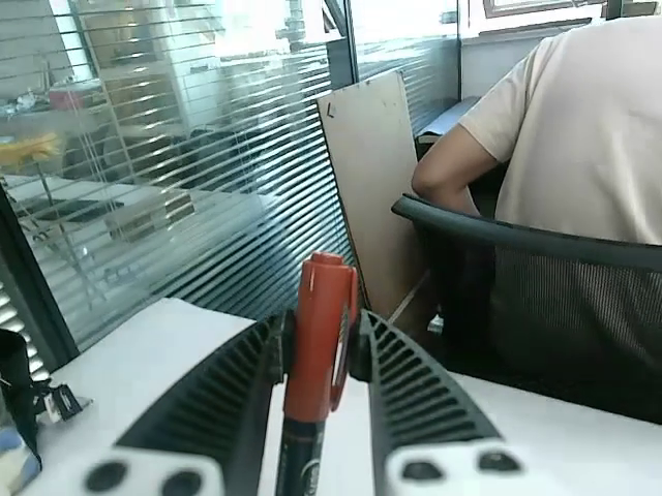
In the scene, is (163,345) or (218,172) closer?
(163,345)

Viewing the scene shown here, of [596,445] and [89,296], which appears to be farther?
[89,296]

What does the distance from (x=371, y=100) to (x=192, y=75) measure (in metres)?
0.41

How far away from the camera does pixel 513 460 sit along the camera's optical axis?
7.8 cm

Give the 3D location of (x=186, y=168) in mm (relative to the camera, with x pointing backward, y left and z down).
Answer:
(-850, 286, -145)

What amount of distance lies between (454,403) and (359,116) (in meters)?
1.01

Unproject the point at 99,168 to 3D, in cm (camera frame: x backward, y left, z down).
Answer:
(-71.5, 37.2, -12.1)

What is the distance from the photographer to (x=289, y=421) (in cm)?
13.5

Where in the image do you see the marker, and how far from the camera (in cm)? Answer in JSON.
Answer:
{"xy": [319, 362], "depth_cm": 13.1}

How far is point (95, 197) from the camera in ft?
2.35

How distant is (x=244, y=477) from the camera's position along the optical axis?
0.08 meters

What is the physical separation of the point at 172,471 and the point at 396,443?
0.126ft

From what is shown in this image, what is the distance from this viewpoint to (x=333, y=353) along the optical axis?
13.2 cm

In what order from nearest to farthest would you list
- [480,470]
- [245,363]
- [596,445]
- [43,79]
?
[480,470] → [245,363] → [596,445] → [43,79]

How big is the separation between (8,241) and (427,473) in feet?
2.29

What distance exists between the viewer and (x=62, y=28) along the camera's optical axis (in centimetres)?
64.3

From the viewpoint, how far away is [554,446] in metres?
0.45

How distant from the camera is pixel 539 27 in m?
1.63
